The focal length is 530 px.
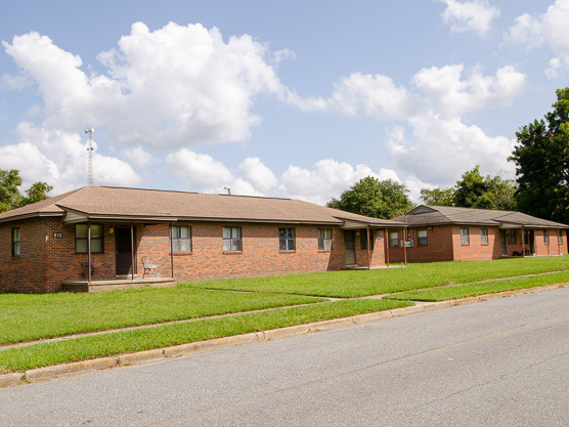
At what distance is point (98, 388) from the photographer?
21.7ft

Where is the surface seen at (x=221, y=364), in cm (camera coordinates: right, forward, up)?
(-93, 787, -222)

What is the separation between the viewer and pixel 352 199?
7056 cm

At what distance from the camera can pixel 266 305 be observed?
13493mm

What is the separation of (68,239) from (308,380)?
51.6 ft

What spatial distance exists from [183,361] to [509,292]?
12.0m

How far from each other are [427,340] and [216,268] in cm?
1634

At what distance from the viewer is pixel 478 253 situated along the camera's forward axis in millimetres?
40438

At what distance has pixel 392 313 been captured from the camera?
12692mm

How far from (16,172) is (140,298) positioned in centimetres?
5421

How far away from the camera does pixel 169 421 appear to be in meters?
5.13

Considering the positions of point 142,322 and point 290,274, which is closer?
point 142,322

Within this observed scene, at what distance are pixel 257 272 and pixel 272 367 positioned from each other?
61.0 ft

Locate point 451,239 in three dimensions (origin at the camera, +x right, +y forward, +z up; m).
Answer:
(11.80, 38.06, -1.81)

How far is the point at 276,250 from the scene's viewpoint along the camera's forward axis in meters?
27.0

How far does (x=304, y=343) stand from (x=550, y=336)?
13.5 ft

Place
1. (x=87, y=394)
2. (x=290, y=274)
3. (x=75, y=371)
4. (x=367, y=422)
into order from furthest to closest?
(x=290, y=274), (x=75, y=371), (x=87, y=394), (x=367, y=422)

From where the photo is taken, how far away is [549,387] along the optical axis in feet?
19.5

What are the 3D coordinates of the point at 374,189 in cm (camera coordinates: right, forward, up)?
(1180, 7088, 310)

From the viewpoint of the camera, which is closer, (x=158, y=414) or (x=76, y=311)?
(x=158, y=414)

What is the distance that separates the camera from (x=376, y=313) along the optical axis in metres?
12.3

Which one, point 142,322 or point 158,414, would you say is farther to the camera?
point 142,322

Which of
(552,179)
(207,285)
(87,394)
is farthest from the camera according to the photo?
(552,179)
